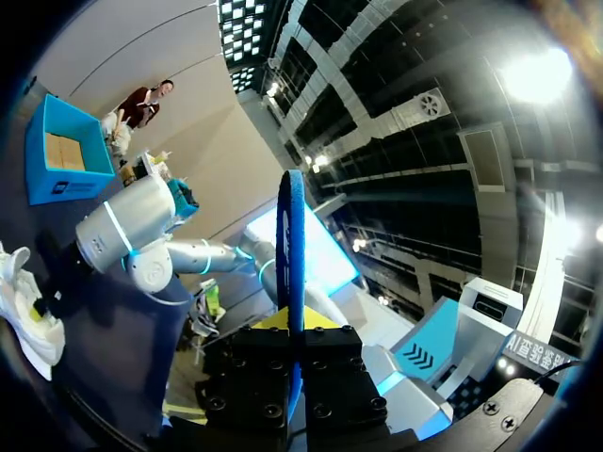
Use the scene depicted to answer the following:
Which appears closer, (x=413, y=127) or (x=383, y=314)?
(x=383, y=314)

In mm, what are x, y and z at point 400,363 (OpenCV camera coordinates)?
(1001, 1315, 1468)

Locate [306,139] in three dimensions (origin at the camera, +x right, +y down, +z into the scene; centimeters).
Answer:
(24.3, -330.2, 674.0)

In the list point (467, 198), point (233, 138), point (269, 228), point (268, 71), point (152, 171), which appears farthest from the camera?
point (268, 71)

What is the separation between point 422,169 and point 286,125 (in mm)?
5234

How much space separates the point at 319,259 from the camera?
1.798 meters

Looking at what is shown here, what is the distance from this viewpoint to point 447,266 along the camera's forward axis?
452.8 cm

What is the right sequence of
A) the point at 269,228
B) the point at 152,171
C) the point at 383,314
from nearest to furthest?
the point at 152,171 → the point at 269,228 → the point at 383,314

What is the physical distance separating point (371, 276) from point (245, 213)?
6.449 metres

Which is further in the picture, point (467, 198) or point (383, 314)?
point (467, 198)

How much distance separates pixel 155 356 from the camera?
0.409 metres

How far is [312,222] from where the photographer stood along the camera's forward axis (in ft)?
6.268

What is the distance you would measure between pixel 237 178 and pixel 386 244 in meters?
5.671

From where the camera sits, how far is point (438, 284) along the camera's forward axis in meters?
5.021

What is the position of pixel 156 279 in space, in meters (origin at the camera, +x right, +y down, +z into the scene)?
(-0.223, 0.076, 0.246)

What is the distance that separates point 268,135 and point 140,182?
7765 mm

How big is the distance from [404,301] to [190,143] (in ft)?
25.651

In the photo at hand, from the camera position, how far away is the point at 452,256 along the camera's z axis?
4246 millimetres

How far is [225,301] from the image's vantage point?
79.11 inches

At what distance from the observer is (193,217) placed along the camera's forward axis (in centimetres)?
206.4

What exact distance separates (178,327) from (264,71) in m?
8.037

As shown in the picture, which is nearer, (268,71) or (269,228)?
(269,228)

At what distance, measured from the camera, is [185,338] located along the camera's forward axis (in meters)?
1.534
